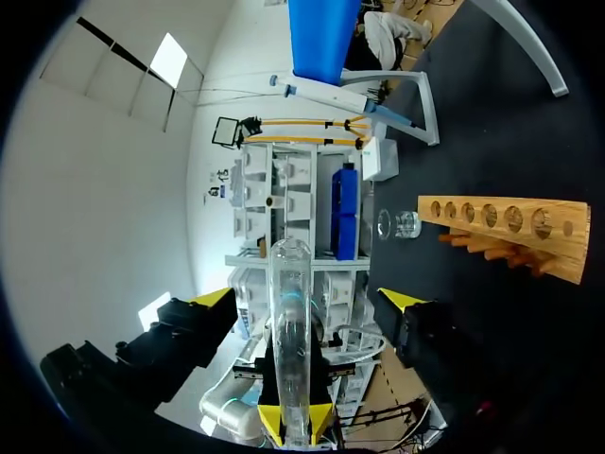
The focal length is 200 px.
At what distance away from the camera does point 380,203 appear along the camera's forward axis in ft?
2.067

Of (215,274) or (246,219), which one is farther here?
(215,274)

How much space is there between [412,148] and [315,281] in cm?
216.8

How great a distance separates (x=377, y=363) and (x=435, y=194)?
2.682 meters

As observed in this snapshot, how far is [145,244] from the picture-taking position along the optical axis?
1.566 metres

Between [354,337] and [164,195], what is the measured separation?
9.769ft

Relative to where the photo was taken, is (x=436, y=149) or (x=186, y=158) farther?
(x=186, y=158)

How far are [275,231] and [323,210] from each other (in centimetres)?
62.4

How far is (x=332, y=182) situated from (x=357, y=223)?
2.466 feet

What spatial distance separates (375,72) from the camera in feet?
0.905

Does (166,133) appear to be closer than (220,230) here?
Yes

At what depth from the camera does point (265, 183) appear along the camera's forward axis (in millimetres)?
1870

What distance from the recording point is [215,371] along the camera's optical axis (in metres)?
2.674

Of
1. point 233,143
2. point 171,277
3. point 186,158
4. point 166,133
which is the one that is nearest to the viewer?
point 233,143

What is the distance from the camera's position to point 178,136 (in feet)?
6.517

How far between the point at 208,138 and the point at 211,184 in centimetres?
65.0

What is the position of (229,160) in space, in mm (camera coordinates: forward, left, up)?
(2326, 980, 766)

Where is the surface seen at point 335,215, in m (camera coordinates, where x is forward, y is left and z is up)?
(2.264, -0.328, 0.062)

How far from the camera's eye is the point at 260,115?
7.433 ft

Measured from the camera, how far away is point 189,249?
244.0 cm

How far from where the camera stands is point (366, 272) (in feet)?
6.969

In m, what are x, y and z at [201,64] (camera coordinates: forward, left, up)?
(2.030, 1.600, 2.383)

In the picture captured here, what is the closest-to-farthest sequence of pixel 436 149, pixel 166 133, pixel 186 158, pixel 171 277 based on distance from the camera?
pixel 436 149
pixel 166 133
pixel 171 277
pixel 186 158
